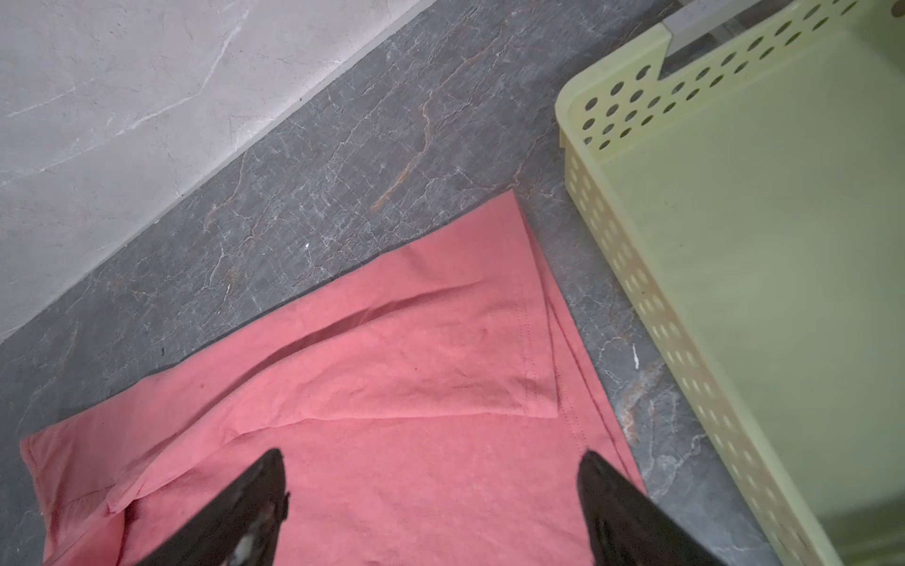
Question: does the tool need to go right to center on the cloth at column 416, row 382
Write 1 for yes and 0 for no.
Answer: 0

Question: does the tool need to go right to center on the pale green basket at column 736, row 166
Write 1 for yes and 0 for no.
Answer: 1

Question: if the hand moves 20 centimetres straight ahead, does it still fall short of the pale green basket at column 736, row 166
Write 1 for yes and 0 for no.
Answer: 0

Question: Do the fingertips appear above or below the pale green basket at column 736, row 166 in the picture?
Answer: below

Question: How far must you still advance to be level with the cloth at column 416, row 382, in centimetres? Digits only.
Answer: 13.5

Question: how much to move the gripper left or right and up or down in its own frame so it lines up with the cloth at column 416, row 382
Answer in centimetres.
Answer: 1.1 left, then 9.5 down

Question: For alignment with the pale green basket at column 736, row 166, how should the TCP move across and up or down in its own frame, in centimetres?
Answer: 20.2 right, then 5.8 up

